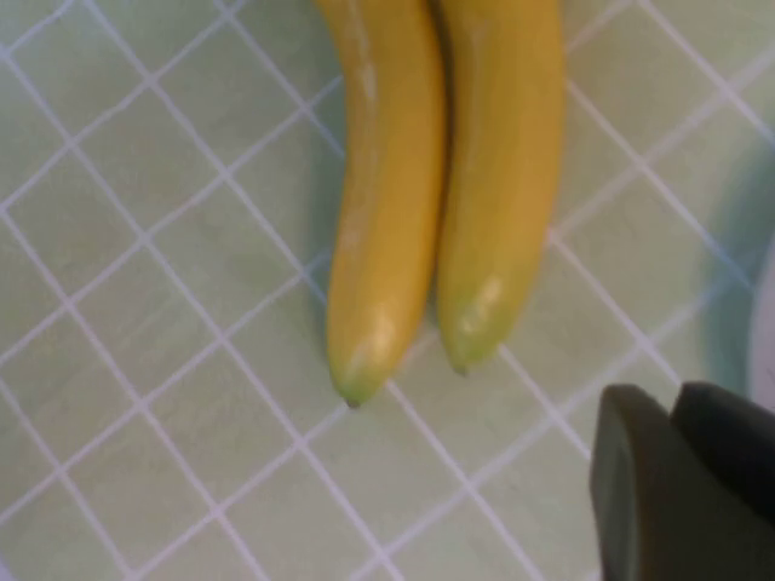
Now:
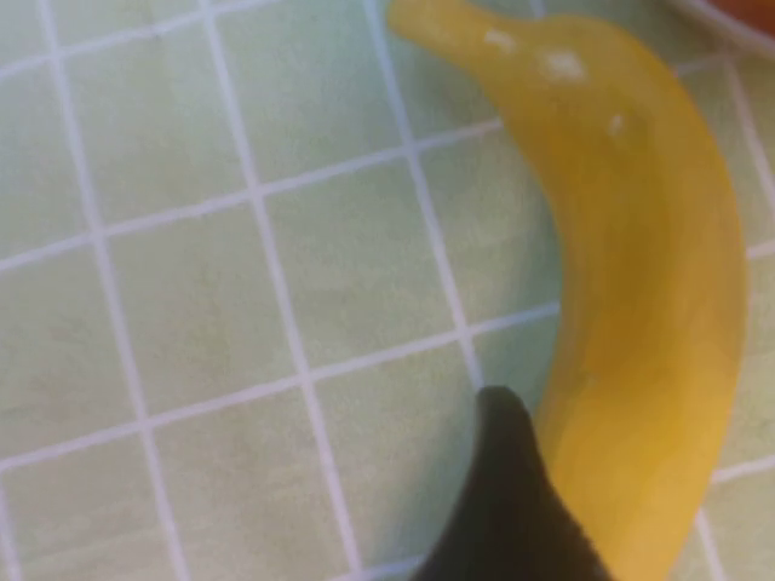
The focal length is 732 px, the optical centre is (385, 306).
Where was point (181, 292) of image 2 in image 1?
[133, 158]
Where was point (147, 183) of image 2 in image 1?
[86, 104]
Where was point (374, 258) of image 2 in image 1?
[236, 87]
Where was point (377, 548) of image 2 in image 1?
[305, 250]
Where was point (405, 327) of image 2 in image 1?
[269, 118]
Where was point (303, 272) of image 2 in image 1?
[198, 114]
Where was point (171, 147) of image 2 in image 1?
[91, 76]
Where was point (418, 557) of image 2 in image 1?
[330, 243]
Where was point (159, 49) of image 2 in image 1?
[61, 23]
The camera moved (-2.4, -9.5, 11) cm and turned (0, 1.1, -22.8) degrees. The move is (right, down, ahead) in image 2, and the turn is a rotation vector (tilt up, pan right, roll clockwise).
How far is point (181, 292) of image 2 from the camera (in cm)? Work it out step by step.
Match in image 1: (133, 158)
Lens distortion: small
With the camera's turn undone = (133, 158) rotated by (0, -1.1, 22.8) degrees = (195, 68)
Disparity in y = 68 - 292 = -224 px
Pixels from centre = 68 - 306 = -238 px
Depth = (focal length * move down - pixels from centre * move ahead) / disparity = (732 * (-9.5) - (-238) * 11) / (-224) = (-6954 - (-2618)) / (-224) = -4336 / (-224) = 19.4 cm
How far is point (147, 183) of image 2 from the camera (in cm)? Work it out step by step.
Match in image 1: (86, 104)
Lens distortion: small
With the camera's turn undone = (86, 104) rotated by (0, -1.1, 22.8) degrees = (173, -1)
Disparity in y = -1 - 183 = -184 px
Pixels from centre = -1 - 306 = -307 px
Depth = (focal length * move down - pixels from centre * move ahead) / disparity = (732 * (-9.5) - (-307) * 11) / (-184) = (-6954 - (-3377)) / (-184) = -3577 / (-184) = 19.4 cm
